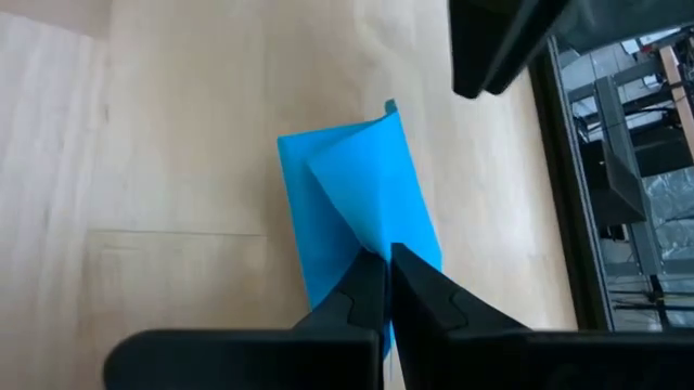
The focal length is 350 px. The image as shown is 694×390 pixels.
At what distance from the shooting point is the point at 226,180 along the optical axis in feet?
0.350

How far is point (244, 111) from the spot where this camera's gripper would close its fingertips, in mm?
65

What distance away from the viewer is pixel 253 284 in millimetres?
105

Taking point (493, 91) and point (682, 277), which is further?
point (682, 277)

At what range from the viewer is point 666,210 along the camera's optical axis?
95.89 inches

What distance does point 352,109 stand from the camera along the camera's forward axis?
0.491ft

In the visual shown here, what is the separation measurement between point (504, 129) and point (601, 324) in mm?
162

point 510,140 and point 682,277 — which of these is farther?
point 682,277

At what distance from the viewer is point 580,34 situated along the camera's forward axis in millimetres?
1256

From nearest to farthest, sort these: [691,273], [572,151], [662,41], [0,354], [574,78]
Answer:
[0,354] < [572,151] < [662,41] < [691,273] < [574,78]

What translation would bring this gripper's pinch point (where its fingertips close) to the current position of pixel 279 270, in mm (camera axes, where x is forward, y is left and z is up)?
(2, 32, -5)

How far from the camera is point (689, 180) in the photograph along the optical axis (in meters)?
2.397

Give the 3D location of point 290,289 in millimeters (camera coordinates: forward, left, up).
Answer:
(112, 18, -30)

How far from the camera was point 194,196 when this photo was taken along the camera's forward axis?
99mm

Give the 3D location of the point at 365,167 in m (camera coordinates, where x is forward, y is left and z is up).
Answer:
(0.097, -0.005, 0.008)

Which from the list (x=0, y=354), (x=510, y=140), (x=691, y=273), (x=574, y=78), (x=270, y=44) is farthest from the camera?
(x=574, y=78)

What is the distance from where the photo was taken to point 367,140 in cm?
9.8

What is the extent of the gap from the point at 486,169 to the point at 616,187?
5.673ft

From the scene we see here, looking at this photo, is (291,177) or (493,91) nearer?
(291,177)

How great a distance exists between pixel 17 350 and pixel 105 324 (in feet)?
0.048

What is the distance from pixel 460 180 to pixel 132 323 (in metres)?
0.162

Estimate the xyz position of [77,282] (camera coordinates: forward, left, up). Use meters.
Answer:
(0.079, 0.061, -0.020)

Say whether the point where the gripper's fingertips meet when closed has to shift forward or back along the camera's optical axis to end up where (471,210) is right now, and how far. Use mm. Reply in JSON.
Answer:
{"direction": "forward", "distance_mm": 84}

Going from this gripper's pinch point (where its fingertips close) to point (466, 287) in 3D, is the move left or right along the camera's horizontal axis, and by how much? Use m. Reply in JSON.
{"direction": "right", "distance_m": 0.049}

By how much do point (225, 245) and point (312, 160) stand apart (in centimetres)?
3.6

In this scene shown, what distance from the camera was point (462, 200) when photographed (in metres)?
0.189

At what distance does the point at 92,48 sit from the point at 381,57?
4.68 inches
